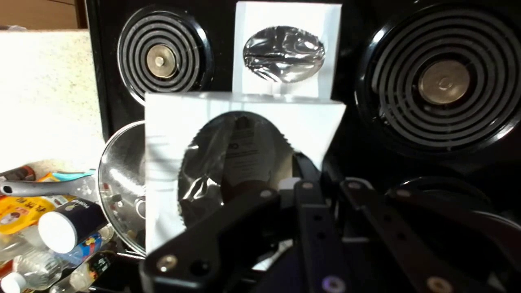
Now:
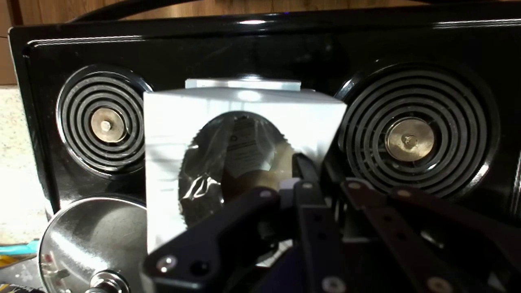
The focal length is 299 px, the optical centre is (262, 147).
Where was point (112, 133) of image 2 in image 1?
[164, 68]
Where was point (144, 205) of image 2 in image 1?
hidden
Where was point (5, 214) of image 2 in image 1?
[68, 145]
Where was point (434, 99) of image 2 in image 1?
[473, 40]
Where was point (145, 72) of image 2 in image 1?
[197, 12]
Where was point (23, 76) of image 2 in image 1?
[92, 15]
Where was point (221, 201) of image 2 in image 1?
moved
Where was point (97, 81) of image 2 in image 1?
[154, 19]
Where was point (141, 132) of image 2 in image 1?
[190, 68]
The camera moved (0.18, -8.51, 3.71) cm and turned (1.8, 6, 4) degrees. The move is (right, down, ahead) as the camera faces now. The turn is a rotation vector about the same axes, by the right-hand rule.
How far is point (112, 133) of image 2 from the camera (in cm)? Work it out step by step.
Same point in image 1: (164, 68)
Lens distortion: small
With the camera's turn undone = (164, 68) rotated by (-1.8, -6, -4) degrees = (124, 83)
Disparity in y = 83 - 133 = -50 px
Pixels from centre = 83 - 147 = -64 px
Depth = (focal length × move down - pixels from centre × move ahead) / disparity = (299 × (-8.51) - (-64) × 3.71) / (-50) = (-2544.49 - (-237.44)) / (-50) = -2307.05 / (-50) = 46.1 cm
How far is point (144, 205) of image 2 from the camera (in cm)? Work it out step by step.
Same point in image 1: hidden, so can't triangulate
Depth ≈ 40.9 cm
